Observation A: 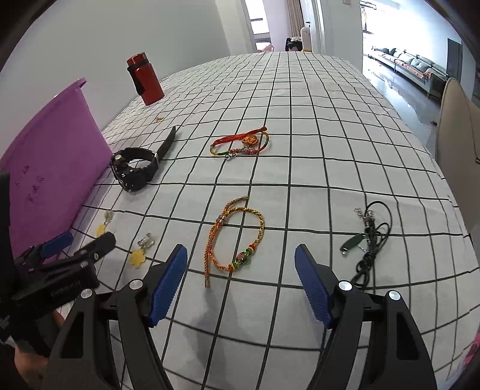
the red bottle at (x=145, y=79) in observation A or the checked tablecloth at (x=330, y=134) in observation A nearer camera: The checked tablecloth
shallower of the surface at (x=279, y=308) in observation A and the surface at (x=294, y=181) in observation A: The surface at (x=279, y=308) in observation A
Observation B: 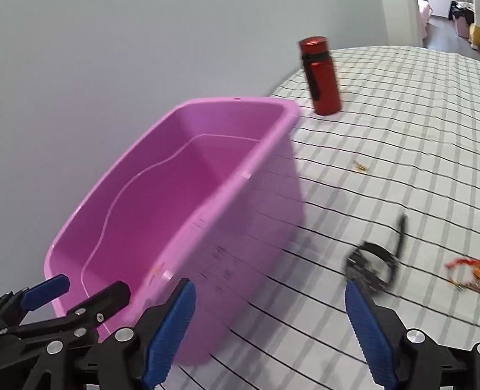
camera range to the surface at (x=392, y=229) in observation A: 5.0 in
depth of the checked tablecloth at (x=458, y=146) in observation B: 14.2 in
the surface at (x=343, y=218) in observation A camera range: 5.7 in
